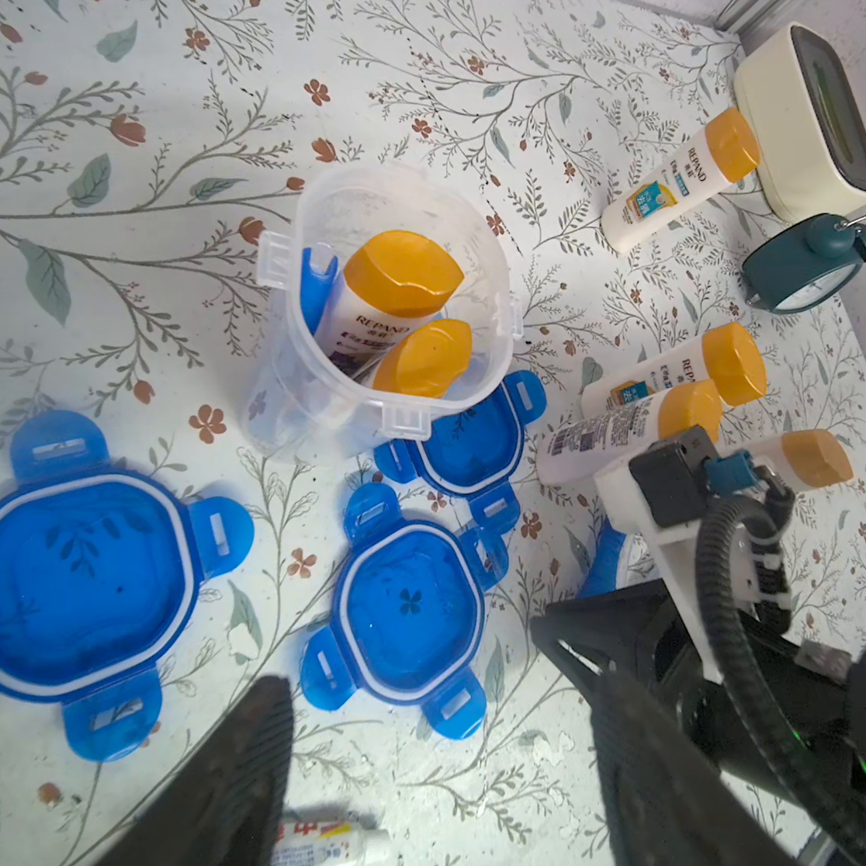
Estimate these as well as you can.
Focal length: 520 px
- measured depth of the blue lid at (397,643): 264 mm
- the blue lid at (397,643) sideways distance from gripper: Left by 30 mm
